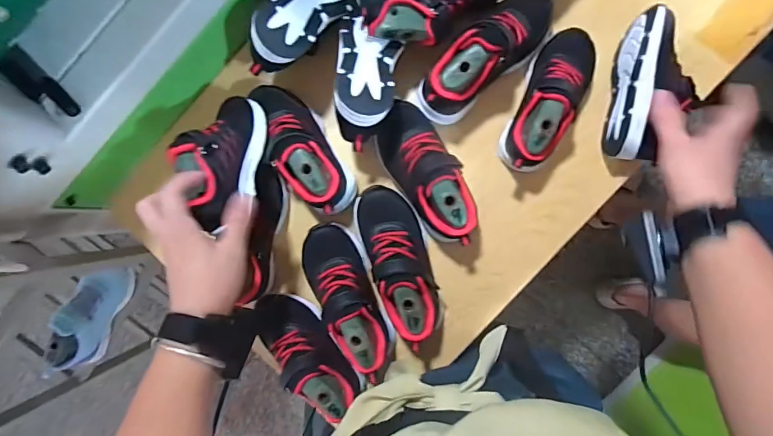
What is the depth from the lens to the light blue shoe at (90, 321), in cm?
69.1
